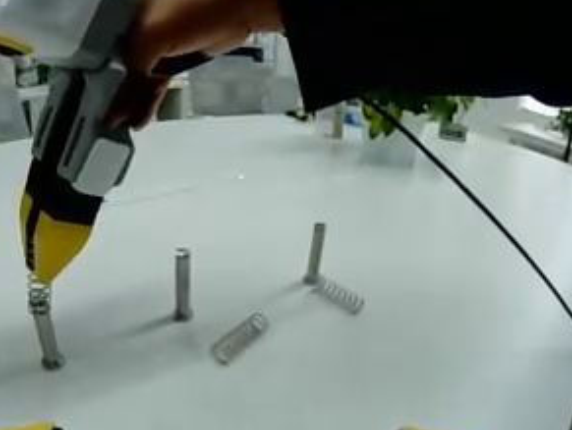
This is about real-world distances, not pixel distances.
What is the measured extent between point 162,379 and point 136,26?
21.5 centimetres

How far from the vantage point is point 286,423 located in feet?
0.750

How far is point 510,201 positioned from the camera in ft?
2.557

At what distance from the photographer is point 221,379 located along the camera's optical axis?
0.258 meters

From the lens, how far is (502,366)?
29.3 centimetres

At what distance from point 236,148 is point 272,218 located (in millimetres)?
431

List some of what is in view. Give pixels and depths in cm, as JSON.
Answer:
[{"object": "loose spring", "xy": [242, 334], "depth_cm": 29.9}, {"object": "small spring", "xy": [36, 293], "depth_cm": 21.8}]

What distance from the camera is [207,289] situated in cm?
36.3

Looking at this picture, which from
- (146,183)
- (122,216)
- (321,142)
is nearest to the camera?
(122,216)

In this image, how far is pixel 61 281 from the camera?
34.2 cm

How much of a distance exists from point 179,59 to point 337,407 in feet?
0.778

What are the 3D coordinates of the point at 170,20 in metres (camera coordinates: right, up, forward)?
(-0.056, 0.100, 0.190)

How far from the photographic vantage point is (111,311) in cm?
31.2

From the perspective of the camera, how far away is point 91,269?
371mm

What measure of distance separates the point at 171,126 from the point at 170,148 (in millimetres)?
299

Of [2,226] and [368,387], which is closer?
[368,387]

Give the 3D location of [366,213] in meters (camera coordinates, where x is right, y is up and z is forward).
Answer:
(0.118, 0.004, 0.600)
